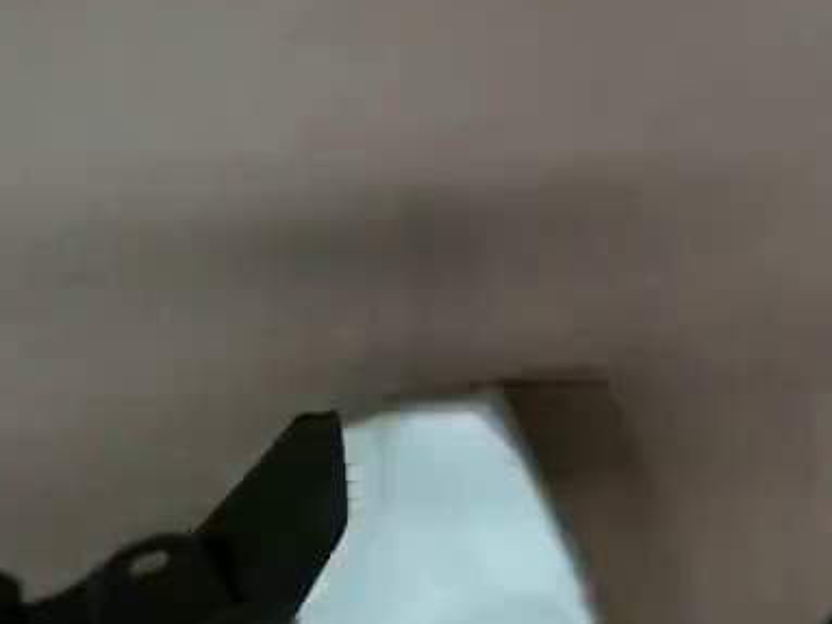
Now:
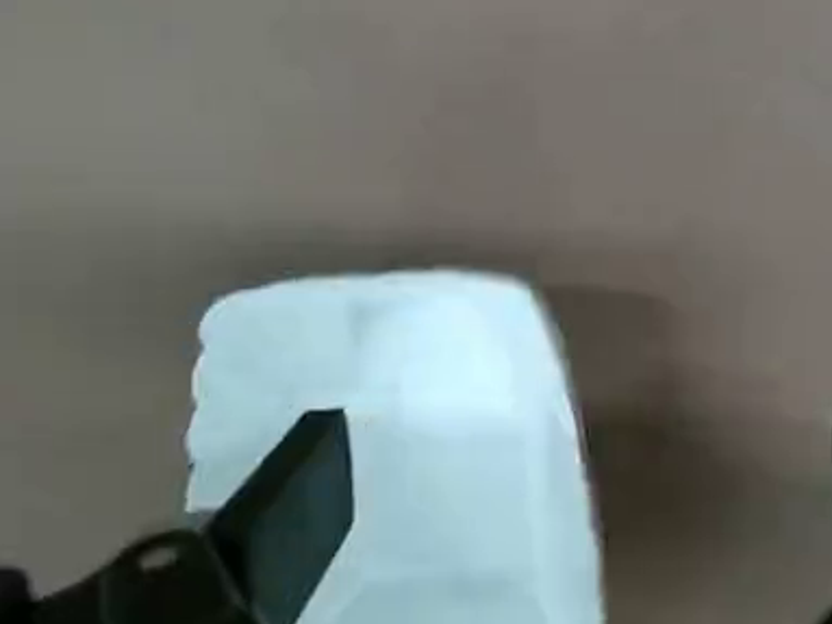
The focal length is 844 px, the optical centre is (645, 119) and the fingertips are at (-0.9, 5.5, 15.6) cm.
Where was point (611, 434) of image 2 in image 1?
[589, 463]
